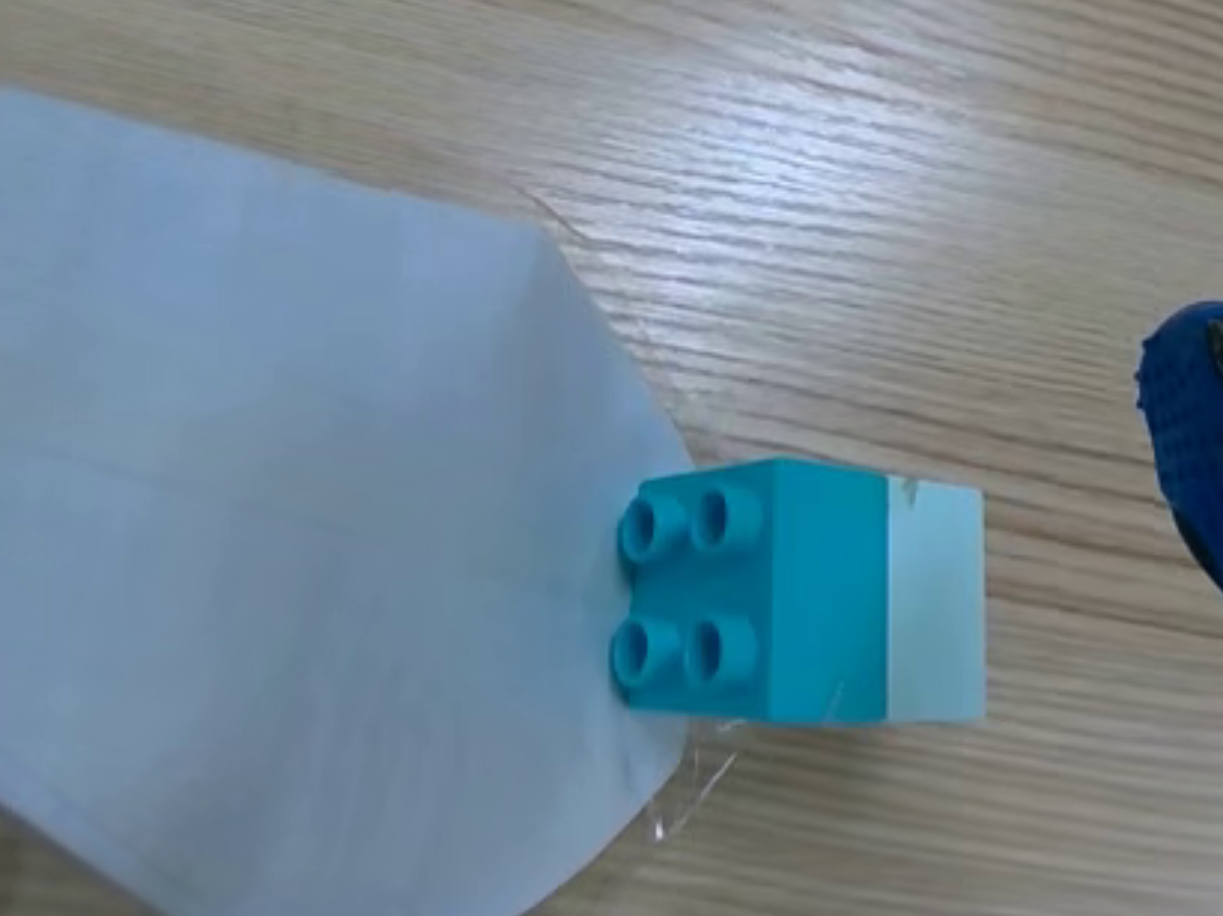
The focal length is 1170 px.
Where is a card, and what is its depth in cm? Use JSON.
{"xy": [180, 499], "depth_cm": 15.4}
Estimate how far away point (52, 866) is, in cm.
15.3
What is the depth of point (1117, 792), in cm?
19.6
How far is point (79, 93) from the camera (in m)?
0.182
